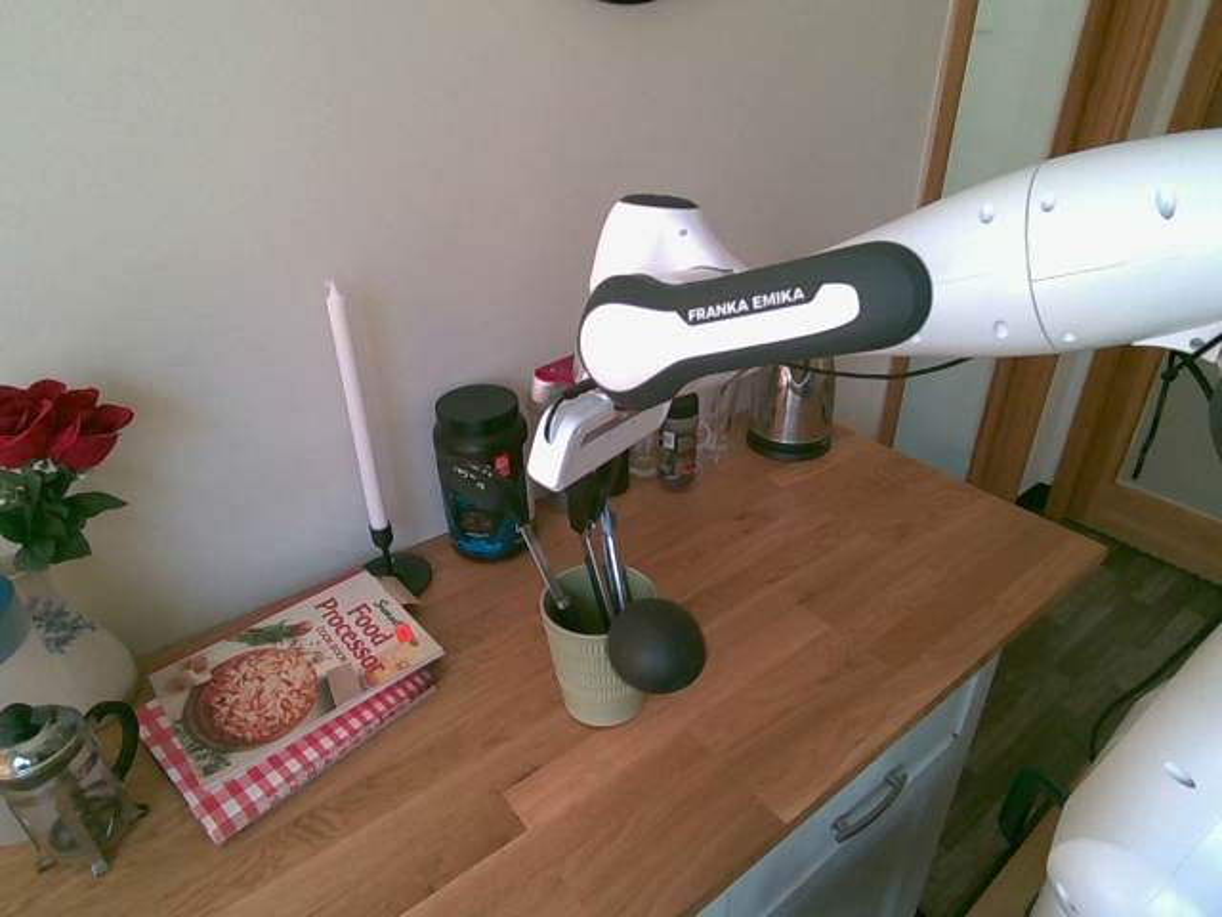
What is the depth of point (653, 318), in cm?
51.9
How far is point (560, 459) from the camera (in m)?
0.668
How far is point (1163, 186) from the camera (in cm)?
36.7
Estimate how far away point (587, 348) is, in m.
0.558
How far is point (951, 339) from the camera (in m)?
0.445
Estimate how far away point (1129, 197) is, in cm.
37.5
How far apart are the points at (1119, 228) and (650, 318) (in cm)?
27.0
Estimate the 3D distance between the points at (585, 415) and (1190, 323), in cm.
42.6
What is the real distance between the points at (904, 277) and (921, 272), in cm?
1.1
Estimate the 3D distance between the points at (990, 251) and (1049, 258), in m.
0.030
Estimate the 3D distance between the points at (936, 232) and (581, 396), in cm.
33.4
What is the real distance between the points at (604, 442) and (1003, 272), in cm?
38.9
